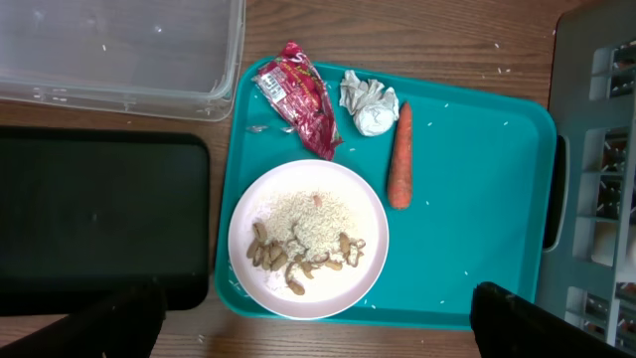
Question: Could you estimate how far the carrot @ (399,153) is from the camera, in centimetres?
Answer: 38.6 cm

Question: Could you estimate how far the teal tray @ (477,200) is from the camera, in centimetres?
Answer: 42.2 cm

Question: Could you estimate how far the spot at (531,197) is from the camera, in centimetres?
Answer: 43.3 cm

Question: Could you estimate how far the spot at (577,19) is from the camera, in centimetres?
Answer: 40.8 cm

Question: Could you estimate how far the spot at (481,219) is from the camera, in centimetres?
Answer: 42.4 cm

Question: Could you estimate how far the spot at (44,249) is from the camera, in centimetres?
Answer: 34.9 cm

Question: From this vantage point, how far off is the spot at (196,334), in centimetres?
Answer: 37.8 cm

